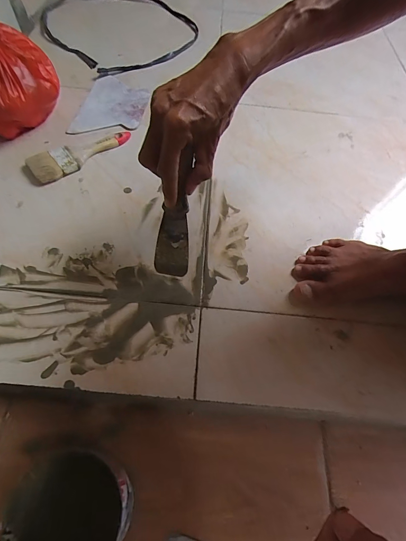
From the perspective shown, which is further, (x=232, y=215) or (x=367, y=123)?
(x=367, y=123)

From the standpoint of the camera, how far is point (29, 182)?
1.649 ft

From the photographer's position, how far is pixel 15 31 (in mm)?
503

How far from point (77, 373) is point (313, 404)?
0.282m

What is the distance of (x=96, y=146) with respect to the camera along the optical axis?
55.2cm

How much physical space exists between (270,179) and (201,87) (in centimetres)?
29.7

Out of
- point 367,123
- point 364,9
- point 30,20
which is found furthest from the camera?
point 30,20

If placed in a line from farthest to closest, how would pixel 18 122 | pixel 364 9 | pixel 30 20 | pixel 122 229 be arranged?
pixel 30 20 > pixel 18 122 > pixel 122 229 > pixel 364 9

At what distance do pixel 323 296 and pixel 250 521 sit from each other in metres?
0.281

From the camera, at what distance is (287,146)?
0.619 metres

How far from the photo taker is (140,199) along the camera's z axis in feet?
1.679

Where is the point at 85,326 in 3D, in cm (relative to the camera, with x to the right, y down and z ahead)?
(-15.1, 7.1, 39.1)

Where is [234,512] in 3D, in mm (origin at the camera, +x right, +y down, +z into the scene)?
(35, 270, 346)

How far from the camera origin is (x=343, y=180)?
579mm

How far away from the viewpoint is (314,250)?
0.475 m

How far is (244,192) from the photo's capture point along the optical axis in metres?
0.543

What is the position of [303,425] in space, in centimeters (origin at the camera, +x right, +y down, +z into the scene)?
(12.8, 19.8, 39.7)

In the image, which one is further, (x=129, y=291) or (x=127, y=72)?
(x=127, y=72)

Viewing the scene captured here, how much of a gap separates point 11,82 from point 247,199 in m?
0.436

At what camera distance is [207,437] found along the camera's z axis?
38.2 cm

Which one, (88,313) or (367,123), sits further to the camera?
(367,123)

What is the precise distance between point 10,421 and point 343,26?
0.593m

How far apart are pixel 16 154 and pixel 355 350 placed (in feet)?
2.099
